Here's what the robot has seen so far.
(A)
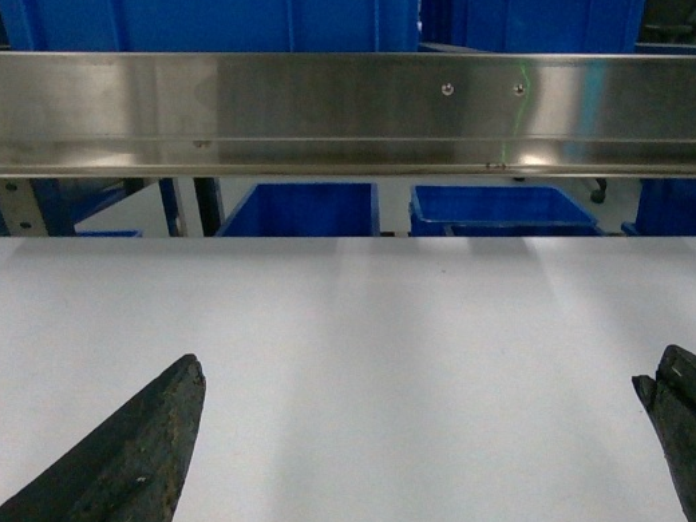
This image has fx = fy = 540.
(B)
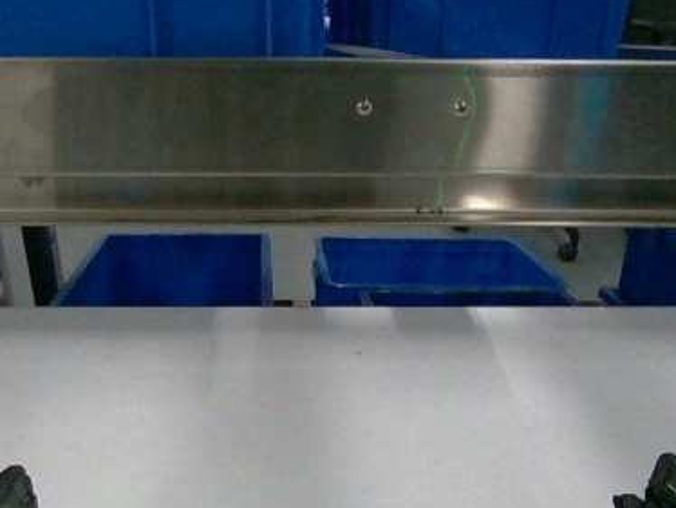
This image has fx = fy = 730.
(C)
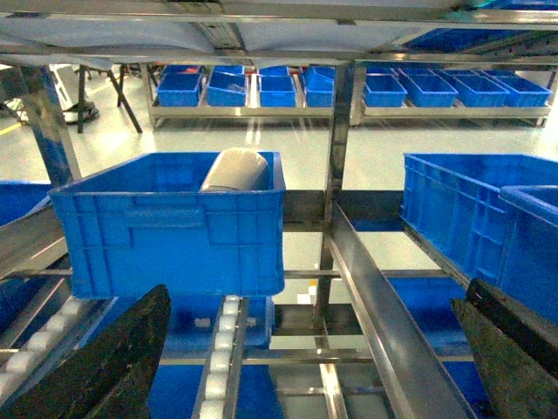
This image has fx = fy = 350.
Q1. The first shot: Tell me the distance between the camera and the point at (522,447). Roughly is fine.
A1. 13 inches.

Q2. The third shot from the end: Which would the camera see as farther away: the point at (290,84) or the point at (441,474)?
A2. The point at (290,84).

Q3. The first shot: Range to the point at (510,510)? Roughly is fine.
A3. 11 inches.

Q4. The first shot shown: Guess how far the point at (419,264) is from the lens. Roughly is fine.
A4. 19 inches.

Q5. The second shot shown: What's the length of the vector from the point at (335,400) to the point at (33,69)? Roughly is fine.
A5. 10 inches.

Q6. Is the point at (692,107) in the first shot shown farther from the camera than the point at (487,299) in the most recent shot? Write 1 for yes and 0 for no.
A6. 1

